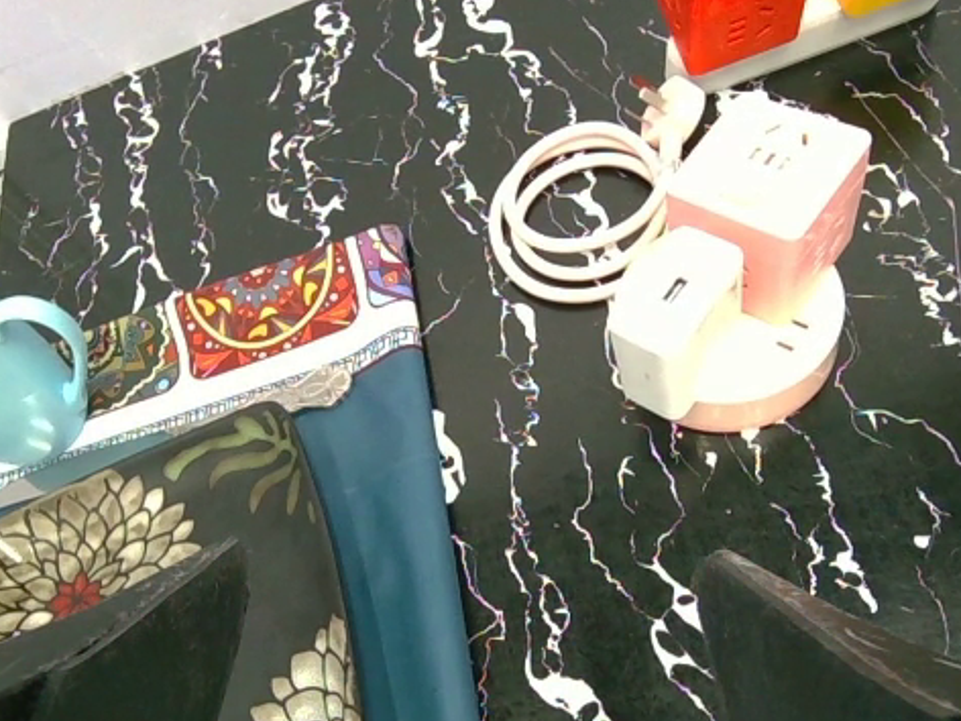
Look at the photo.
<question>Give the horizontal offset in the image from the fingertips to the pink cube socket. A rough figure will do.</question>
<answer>11 centimeters to the right</answer>
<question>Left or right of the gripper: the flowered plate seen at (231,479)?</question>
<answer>Left</answer>
